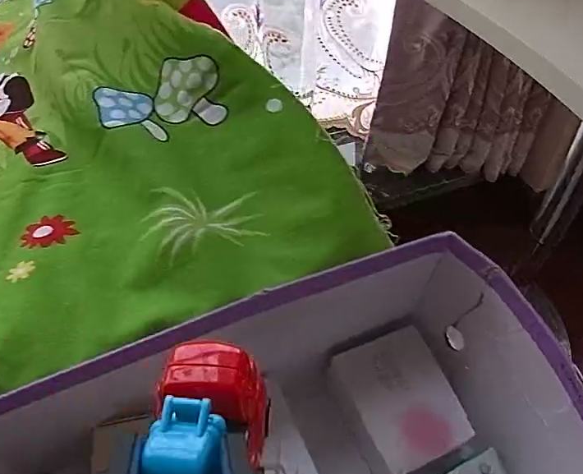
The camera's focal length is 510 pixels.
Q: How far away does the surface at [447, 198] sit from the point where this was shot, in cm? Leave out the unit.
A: 115.4
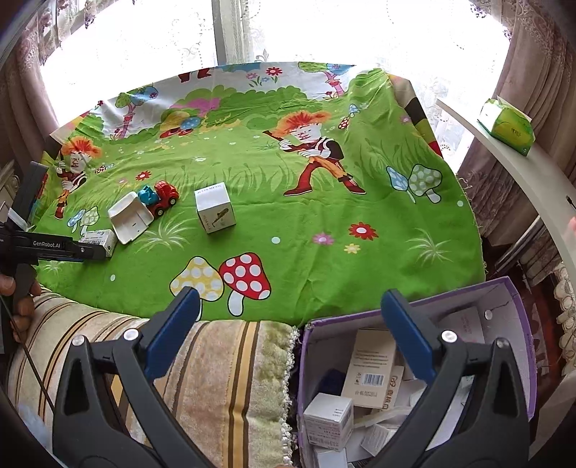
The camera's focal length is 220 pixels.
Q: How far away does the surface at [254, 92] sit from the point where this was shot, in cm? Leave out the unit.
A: 49.7
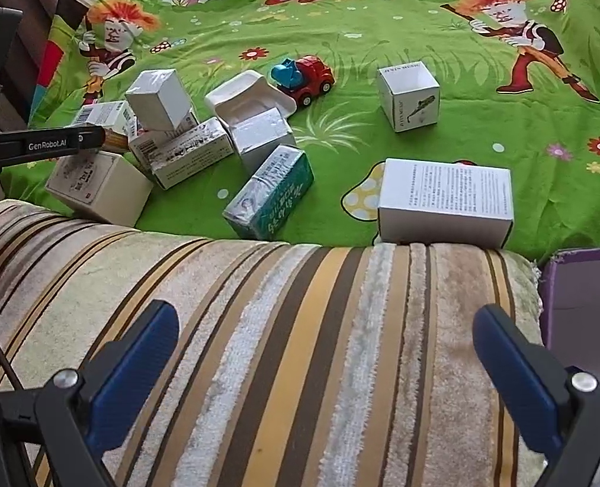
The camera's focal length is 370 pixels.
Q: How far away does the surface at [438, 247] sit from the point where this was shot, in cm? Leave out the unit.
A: 18.9
